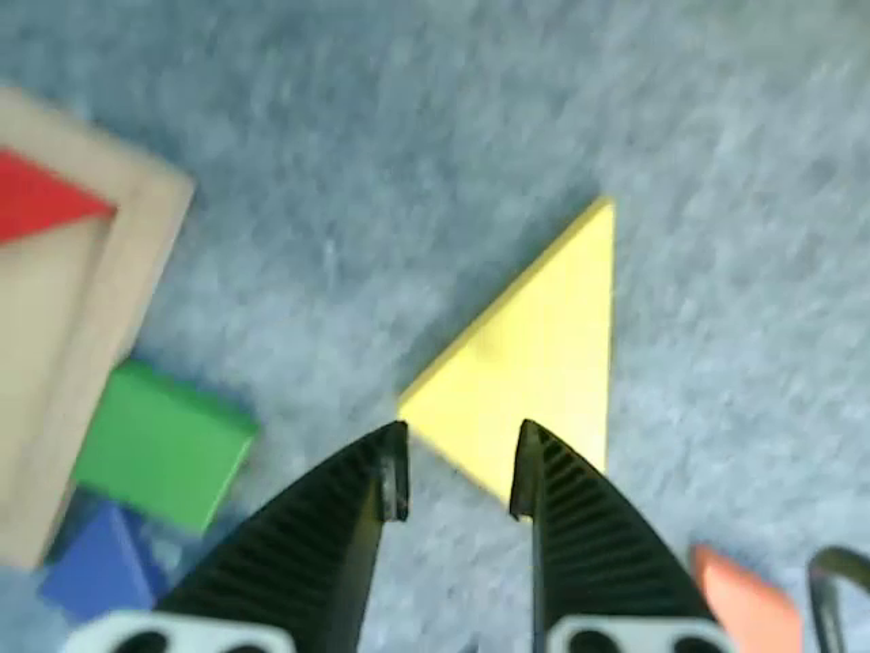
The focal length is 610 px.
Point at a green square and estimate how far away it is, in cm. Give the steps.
Position in the image: (165, 449)
Endpoints: (95, 415), (232, 481)
Apparent size = √((232 - 95)² + (481 - 415)²) = 152 px
True size ≈ 3.5 cm
Distance = focal length · true size / apparent size = 610 · 3.5 / 152 = 14.0 cm
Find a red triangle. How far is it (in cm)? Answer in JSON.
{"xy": [37, 203], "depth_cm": 12.6}
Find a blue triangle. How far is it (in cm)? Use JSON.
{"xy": [106, 572], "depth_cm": 16.6}
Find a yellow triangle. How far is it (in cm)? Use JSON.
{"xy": [533, 357], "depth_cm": 14.1}
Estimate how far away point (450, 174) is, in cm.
13.2
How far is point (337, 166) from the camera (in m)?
0.131
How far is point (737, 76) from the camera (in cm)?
12.4
